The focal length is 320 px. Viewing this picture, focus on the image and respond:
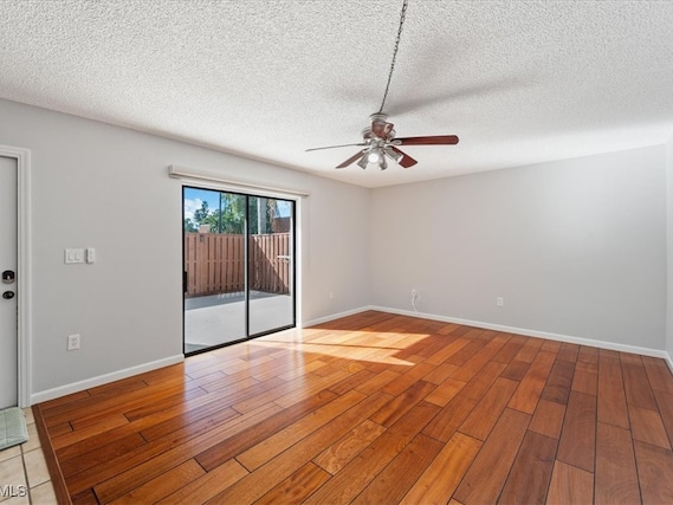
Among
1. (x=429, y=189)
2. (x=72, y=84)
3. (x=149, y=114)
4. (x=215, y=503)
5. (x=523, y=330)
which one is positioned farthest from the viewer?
(x=429, y=189)

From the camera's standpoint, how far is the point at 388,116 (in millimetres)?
2763

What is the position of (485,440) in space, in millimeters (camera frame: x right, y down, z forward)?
(948, 1204, 2087)

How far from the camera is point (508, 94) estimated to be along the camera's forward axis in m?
2.42

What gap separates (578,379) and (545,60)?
2.73 meters

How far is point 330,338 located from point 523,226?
9.89 feet

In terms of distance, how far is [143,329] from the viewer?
3.04m

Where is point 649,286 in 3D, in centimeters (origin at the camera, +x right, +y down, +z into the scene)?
(345, 38, 368)

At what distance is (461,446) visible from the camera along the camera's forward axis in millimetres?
2025

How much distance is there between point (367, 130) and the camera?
2682mm

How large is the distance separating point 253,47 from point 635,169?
4.29 metres

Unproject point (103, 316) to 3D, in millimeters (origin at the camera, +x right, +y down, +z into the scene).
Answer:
(-2103, 575, 2783)

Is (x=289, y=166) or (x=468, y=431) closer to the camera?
(x=468, y=431)

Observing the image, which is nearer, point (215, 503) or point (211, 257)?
point (215, 503)

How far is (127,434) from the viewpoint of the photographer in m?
2.05

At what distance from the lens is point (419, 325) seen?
4.86 metres

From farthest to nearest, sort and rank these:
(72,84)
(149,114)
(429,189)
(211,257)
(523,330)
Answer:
(429,189) > (523,330) > (211,257) > (149,114) > (72,84)

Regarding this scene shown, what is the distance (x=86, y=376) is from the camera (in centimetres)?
268

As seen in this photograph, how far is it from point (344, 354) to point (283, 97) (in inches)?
105

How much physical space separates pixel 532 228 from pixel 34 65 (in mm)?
5185

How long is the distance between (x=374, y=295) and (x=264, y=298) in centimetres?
222

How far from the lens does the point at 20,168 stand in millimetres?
2345
